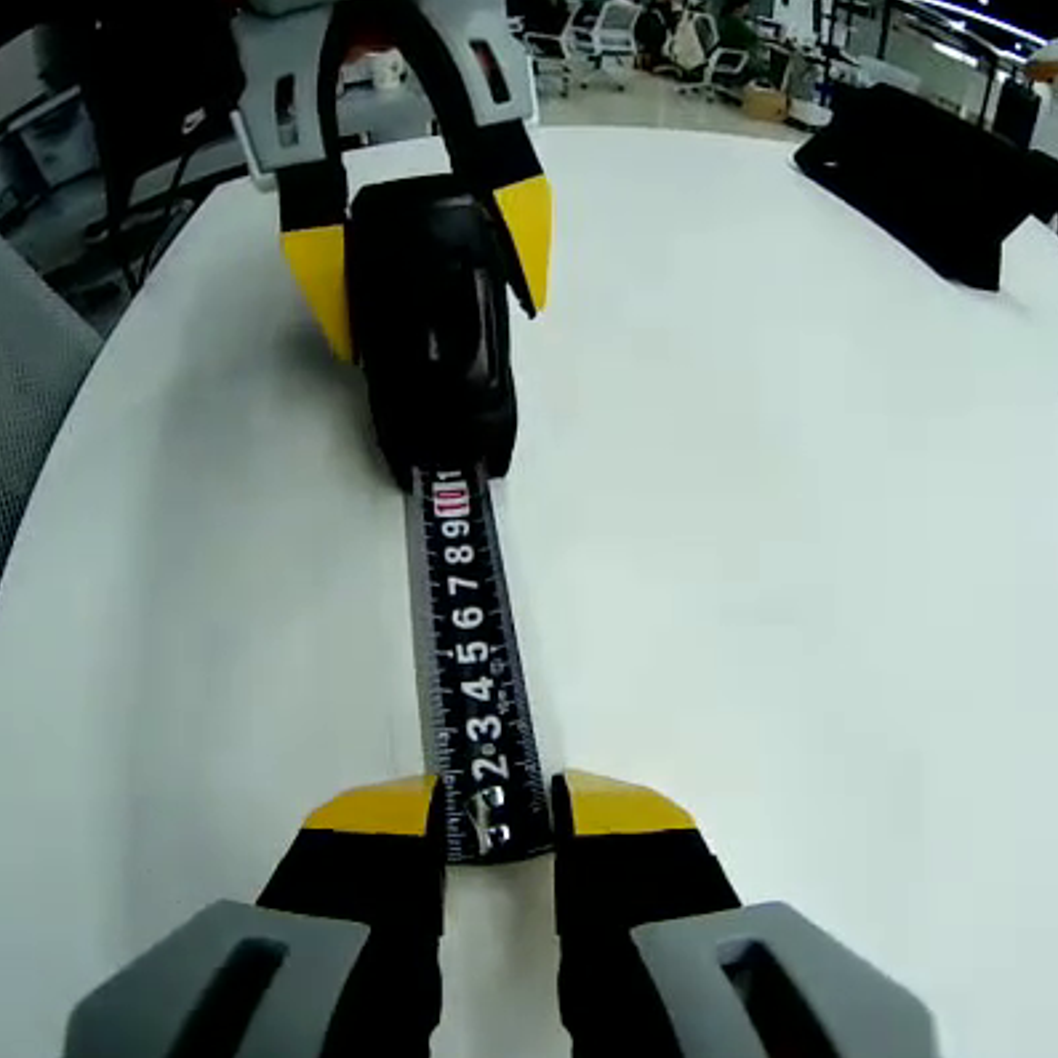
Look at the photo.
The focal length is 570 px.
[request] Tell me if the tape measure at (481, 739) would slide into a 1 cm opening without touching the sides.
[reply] Nope.
